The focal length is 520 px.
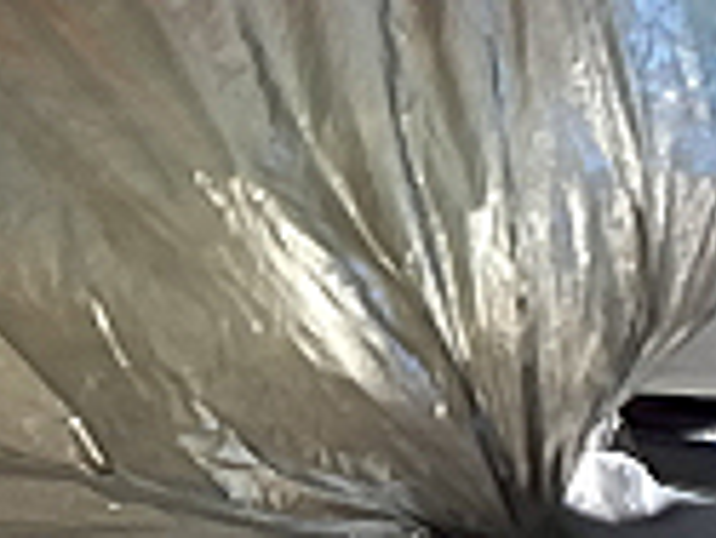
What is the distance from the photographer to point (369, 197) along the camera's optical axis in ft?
0.393

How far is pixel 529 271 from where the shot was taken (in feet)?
0.389

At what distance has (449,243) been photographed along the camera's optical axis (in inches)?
4.67

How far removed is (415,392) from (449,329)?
0.65 inches

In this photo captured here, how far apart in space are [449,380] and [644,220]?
63mm

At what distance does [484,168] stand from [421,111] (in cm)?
2.0

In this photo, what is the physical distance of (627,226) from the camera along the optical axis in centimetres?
12.4

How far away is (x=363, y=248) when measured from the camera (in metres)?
0.119

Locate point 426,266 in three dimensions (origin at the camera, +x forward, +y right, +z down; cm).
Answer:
(11.9, 1.6, -0.1)

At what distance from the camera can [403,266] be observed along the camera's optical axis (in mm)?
119

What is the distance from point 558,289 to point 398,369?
42 mm

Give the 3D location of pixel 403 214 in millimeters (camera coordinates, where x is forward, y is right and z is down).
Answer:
(119, 11, -12)

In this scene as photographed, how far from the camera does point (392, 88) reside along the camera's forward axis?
0.121m

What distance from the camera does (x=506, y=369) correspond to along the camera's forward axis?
0.386 ft

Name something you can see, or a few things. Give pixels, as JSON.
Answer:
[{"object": "trash bag", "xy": [335, 260]}]
